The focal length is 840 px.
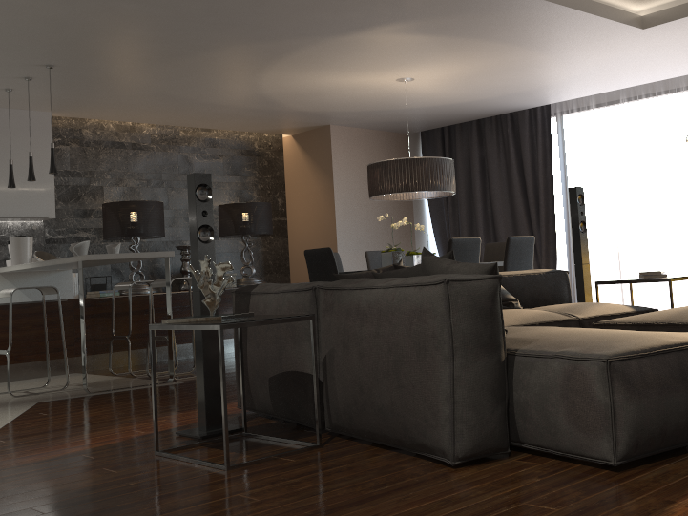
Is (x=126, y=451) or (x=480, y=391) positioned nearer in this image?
(x=480, y=391)

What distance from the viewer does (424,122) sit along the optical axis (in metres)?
9.95

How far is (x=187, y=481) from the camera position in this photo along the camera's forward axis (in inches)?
128

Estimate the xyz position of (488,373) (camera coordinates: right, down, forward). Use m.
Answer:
(0.52, 0.42, 3.04)

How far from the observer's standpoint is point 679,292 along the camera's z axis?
8552 millimetres

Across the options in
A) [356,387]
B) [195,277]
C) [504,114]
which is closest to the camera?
[356,387]

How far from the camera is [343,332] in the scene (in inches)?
143

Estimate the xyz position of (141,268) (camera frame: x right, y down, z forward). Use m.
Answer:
(-2.14, 0.10, 9.38)

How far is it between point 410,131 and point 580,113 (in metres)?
2.20

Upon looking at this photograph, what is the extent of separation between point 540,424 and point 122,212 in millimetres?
6482

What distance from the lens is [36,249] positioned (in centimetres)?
871

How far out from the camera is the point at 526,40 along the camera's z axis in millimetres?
6490

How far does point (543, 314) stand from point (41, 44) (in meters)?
4.02

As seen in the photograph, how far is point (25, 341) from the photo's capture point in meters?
7.94

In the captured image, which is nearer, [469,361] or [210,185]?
[469,361]

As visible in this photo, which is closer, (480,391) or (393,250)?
(480,391)

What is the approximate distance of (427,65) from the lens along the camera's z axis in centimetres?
719

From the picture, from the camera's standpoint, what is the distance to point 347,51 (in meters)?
6.67

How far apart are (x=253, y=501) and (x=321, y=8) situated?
3.65 meters

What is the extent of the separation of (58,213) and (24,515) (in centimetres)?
631

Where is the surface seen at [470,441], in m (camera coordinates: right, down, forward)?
(0.45, 0.66, 3.01)

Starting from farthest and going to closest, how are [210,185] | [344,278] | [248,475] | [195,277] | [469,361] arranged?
1. [344,278]
2. [210,185]
3. [195,277]
4. [248,475]
5. [469,361]

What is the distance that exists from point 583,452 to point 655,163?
6595mm
